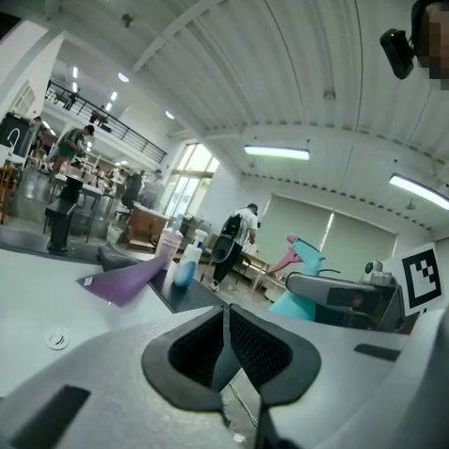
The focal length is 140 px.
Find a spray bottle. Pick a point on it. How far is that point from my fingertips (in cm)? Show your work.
Where the fingertips would meet: pixel (231, 300), depth ≈ 11.0 cm
Spray bottle: pixel (189, 263), depth ≈ 37.9 cm
Forward = object depth − fingertip depth = 37.9 − 11.0 = 26.9 cm
Right of the fingertips ≈ -9.6 cm
Down from the fingertips ≈ 2.3 cm
Straight-line distance = √(forward² + right² + down²) = √(26.9² + (-9.6)² + 2.3²) = 28.7 cm
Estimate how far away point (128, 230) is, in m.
2.197
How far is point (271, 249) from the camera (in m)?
3.577
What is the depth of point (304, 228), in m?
3.258
